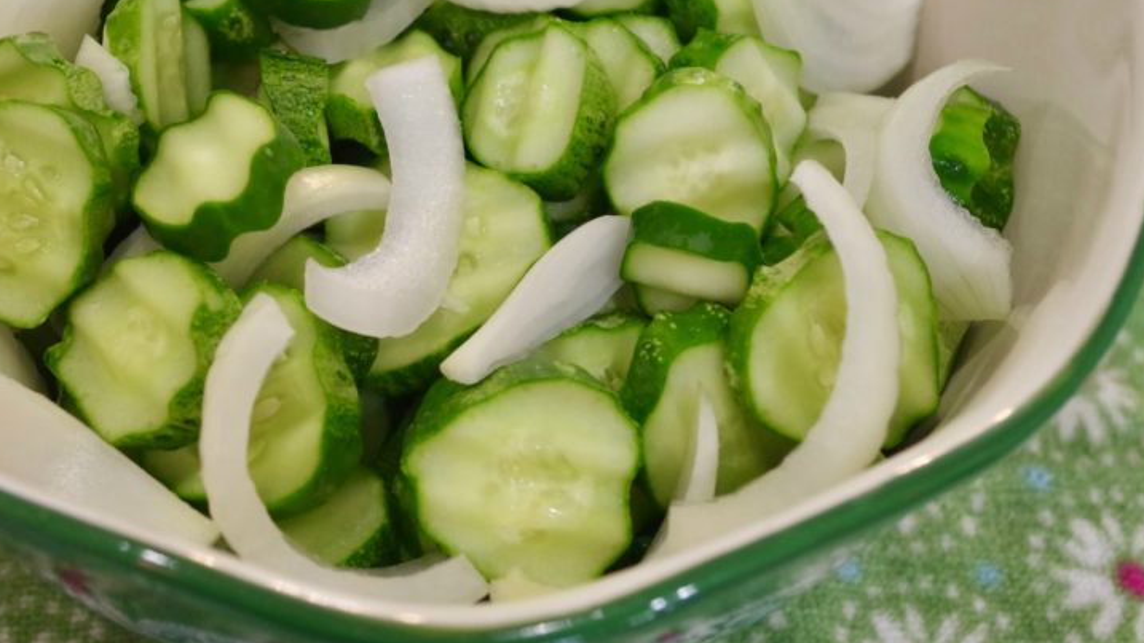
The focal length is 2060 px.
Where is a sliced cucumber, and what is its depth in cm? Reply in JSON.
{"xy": [524, 473], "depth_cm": 36.1}
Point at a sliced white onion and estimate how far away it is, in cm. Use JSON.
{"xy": [849, 393], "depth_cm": 35.4}
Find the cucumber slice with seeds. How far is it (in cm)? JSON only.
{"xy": [11, 206], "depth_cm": 38.1}
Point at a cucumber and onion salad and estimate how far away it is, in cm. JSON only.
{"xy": [414, 125], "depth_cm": 39.5}
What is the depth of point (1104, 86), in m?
0.393
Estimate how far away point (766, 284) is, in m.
0.377
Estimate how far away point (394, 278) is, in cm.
37.7
